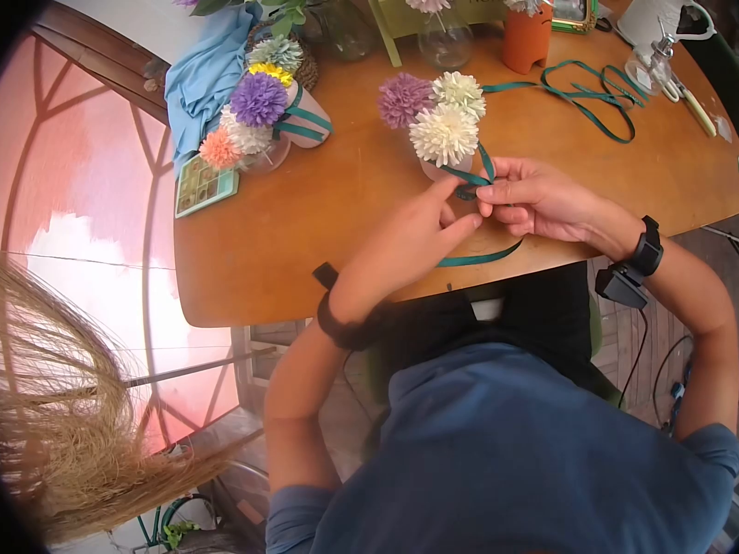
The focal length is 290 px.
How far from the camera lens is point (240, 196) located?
0.440 m

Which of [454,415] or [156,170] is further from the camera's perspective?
[156,170]

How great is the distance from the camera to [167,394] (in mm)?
885

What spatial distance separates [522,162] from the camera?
0.791 ft

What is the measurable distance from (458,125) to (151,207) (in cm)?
115.1

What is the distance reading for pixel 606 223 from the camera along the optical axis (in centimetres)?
19.7

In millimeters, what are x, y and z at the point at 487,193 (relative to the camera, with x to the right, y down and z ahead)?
(110, -79, 244)

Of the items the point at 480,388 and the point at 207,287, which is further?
the point at 207,287

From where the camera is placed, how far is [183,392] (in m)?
0.992

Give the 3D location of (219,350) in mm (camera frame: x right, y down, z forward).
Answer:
(-786, 378, 1305)

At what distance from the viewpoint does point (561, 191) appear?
205mm

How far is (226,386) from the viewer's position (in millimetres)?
1281

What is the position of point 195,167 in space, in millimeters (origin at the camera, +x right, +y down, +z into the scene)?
(-351, -217, 463)

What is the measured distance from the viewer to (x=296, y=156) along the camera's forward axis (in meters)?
0.410

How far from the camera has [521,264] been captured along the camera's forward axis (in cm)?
30.3

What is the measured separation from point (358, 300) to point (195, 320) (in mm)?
395

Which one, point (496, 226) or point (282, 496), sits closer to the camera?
point (282, 496)

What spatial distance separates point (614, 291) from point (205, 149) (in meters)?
0.527

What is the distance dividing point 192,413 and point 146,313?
0.503m

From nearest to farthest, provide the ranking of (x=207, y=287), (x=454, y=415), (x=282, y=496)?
(x=282, y=496)
(x=454, y=415)
(x=207, y=287)

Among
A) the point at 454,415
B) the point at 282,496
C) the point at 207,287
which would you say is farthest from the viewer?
the point at 207,287

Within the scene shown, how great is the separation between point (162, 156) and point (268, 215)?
932 mm

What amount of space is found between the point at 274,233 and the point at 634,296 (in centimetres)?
47.9
